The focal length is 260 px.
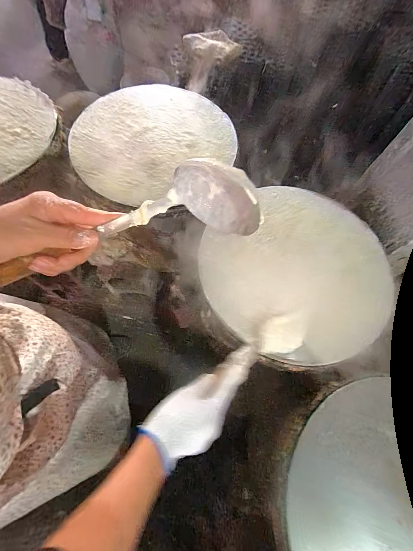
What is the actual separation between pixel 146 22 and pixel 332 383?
6.666 feet

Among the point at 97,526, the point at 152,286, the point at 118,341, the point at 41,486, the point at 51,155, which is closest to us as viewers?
the point at 97,526

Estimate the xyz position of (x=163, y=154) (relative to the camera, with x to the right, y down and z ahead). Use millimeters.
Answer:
(-101, -283, 618)

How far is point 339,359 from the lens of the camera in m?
0.47

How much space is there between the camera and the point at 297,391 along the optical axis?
0.46m

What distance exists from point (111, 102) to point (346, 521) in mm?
972

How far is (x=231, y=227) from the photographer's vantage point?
0.975 feet

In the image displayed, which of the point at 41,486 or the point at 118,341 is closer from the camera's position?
the point at 41,486

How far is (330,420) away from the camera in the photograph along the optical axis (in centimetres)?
43.7

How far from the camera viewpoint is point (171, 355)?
52.25 inches

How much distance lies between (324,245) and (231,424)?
1.295ft

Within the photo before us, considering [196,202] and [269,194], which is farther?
[269,194]

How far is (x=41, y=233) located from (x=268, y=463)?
1.518ft

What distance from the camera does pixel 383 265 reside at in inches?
21.65

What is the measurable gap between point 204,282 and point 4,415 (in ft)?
1.15

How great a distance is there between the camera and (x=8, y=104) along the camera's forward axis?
656 millimetres

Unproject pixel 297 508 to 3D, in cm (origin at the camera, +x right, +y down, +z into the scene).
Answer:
(13.4, 34.4, 39.0)

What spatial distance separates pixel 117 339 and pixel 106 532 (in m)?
1.11

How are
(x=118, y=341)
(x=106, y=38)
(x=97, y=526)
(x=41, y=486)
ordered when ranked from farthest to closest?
(x=106, y=38), (x=118, y=341), (x=41, y=486), (x=97, y=526)

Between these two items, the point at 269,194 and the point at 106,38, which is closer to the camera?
the point at 269,194

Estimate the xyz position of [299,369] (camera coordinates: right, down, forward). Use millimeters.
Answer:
(167, 168, 475)

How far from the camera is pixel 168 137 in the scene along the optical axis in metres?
0.64

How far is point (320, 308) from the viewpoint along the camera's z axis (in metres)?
0.50
